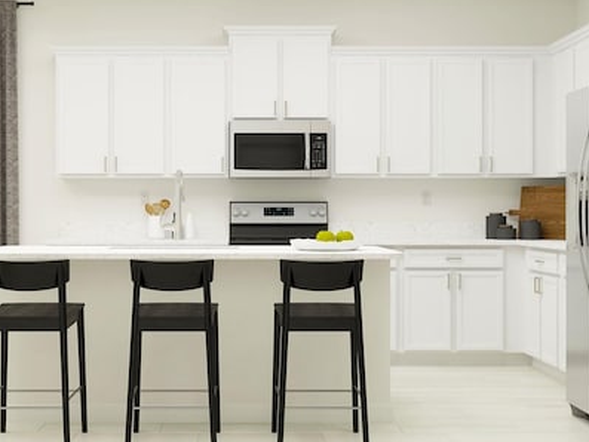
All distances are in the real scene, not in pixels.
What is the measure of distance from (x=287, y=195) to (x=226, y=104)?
2.99ft

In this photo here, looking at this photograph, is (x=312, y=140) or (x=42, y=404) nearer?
(x=42, y=404)

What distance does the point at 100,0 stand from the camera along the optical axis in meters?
6.52

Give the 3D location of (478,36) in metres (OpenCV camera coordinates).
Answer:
(1.51, -1.52, 6.73)

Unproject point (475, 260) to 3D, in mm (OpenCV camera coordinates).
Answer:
(1362, 296, 6189)

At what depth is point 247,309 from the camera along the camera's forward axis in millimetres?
4357

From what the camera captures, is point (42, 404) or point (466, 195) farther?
point (466, 195)

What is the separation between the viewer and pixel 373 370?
14.4 ft

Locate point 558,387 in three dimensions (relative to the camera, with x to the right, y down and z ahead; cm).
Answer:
(175, 111, 548)

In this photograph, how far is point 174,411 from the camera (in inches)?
170

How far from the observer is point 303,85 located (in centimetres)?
628

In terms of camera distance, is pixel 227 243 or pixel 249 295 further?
pixel 227 243

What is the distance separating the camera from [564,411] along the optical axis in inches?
189

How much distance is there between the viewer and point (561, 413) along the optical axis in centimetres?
477

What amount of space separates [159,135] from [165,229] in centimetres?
76

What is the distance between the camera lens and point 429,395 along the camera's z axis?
203 inches

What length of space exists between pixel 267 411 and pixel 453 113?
123 inches

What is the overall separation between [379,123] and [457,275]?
1319 mm

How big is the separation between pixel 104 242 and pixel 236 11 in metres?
2.18

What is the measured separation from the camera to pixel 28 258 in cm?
384

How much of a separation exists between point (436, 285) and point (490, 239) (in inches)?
29.7
